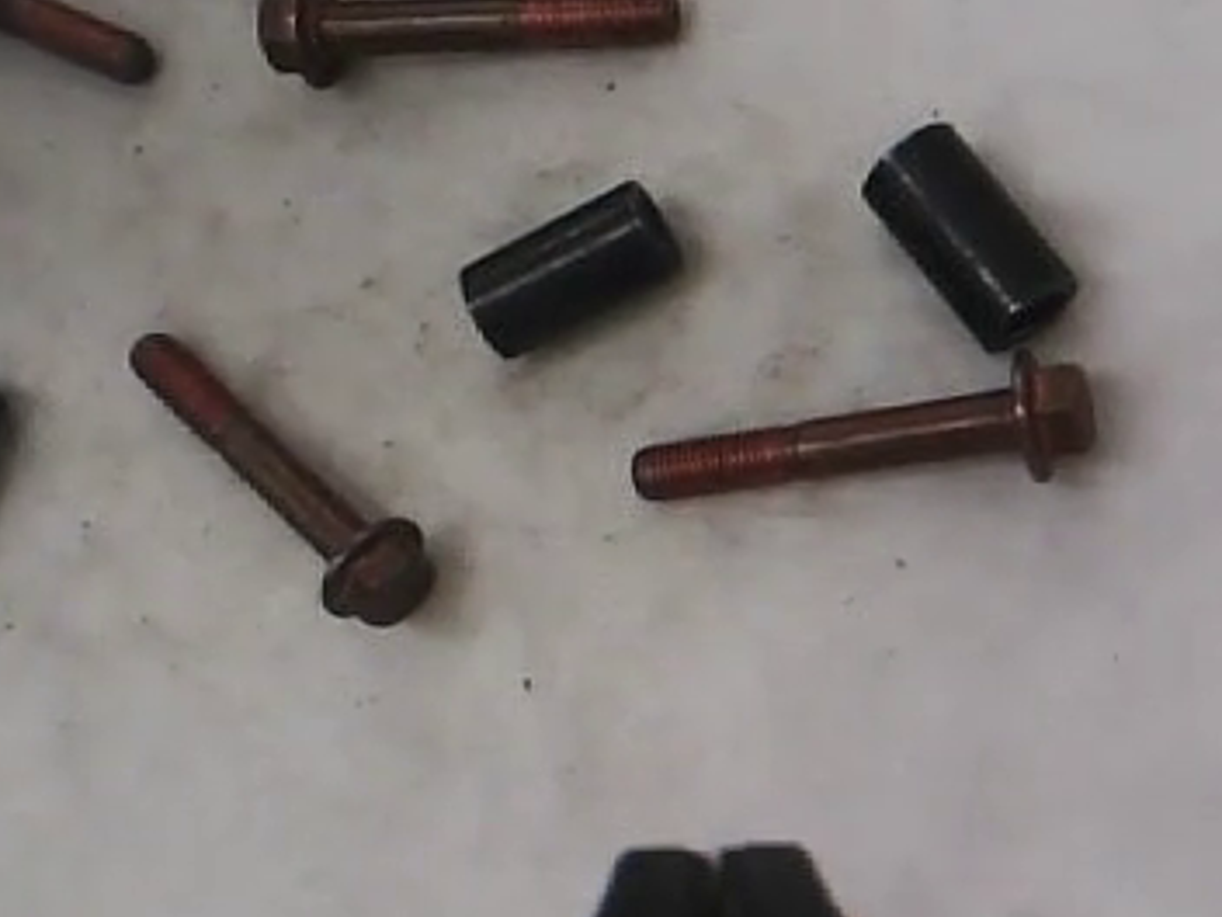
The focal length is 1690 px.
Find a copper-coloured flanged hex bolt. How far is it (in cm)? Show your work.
Location: (310, 32)
Edges: (258, 27), (682, 27)
Size in pixels = 682 - 258 = 424 px
Real size ≈ 7.6 cm
Depth = focal length × real size / size in pixels = 1690 × 7.6 / 424 = 30.3 cm
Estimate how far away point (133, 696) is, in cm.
31.1
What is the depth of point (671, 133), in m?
0.29
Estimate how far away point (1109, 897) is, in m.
0.26
